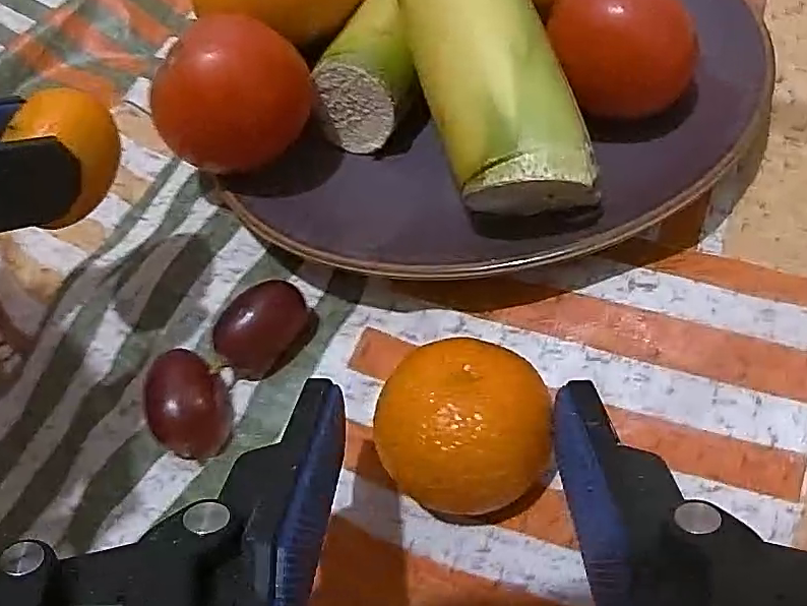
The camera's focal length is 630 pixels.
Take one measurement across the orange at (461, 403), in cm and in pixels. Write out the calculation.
Actual size ≈ 3.6 cm
Opposite edges: (461, 338), (461, 516)
Size in the image = 516 − 338 = 178 px
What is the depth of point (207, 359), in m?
0.16
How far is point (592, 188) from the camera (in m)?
0.14
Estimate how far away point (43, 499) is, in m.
0.14
